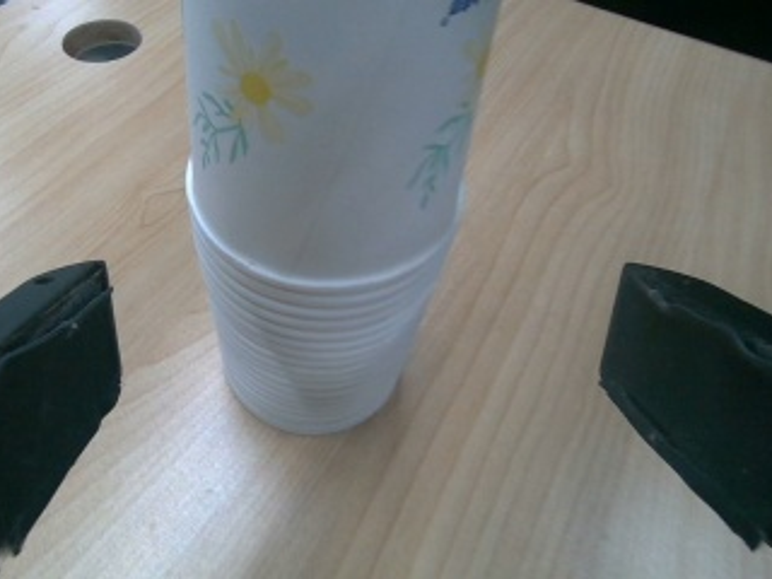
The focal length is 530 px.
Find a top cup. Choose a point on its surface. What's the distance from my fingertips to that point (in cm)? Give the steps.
Where the fingertips would meet: pixel (374, 299), depth: about 11.2 cm
Top cup: pixel (334, 85), depth: about 8.5 cm
Forward = object depth - fingertip depth = 8.5 - 11.2 = -2.7 cm
Right of the fingertips: about -0.9 cm
Down from the fingertips: about -3.5 cm
Distance = sqrt(forward^2 + right^2 + down^2) = sqrt((-2.7)^2 + (-0.9)^2 + (-3.5)^2) = 4.5 cm
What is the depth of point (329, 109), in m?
0.088
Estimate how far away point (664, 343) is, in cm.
7.8
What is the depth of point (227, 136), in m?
0.099
